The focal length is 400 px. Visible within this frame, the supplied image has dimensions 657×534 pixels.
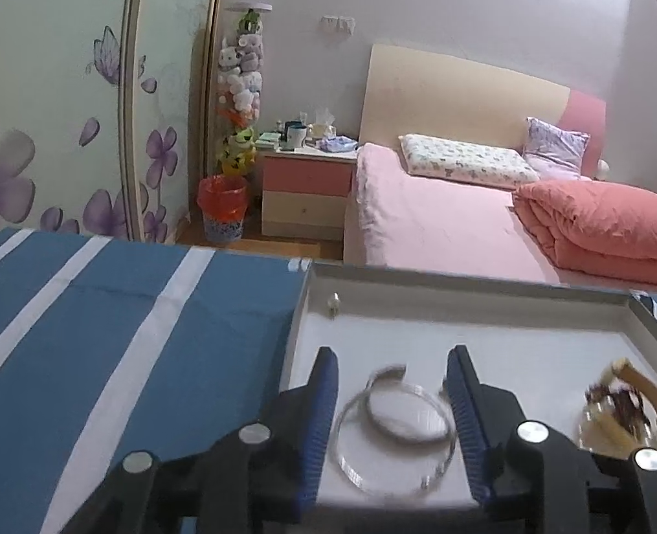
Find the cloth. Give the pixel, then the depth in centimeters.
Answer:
[72, 357], 24.3 centimeters

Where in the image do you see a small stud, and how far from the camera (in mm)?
[334, 302], 322 mm

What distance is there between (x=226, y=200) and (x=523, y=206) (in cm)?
131.7

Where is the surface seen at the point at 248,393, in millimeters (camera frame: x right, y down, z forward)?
(-52, 79, 242)

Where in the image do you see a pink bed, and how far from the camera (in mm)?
(460,221), 1315 mm

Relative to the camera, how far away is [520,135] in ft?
6.391

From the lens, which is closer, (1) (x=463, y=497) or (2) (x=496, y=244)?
(1) (x=463, y=497)

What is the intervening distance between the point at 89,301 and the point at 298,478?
1.000 ft

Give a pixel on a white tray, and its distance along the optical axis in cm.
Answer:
(460, 286), 32.4 cm

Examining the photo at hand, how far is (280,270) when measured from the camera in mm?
373

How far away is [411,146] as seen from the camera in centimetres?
178.3

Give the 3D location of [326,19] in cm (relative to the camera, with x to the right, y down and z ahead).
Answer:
(-5.8, -128.7, 179.9)

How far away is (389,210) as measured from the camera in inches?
52.90

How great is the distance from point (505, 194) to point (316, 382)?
1.775 meters

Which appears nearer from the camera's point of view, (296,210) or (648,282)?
(648,282)

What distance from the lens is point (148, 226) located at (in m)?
1.578

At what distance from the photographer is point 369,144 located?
2.021 meters

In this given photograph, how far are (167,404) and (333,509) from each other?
0.421ft

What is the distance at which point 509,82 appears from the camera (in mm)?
1837

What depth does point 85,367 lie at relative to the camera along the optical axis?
0.781ft

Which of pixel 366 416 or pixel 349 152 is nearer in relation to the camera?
pixel 366 416
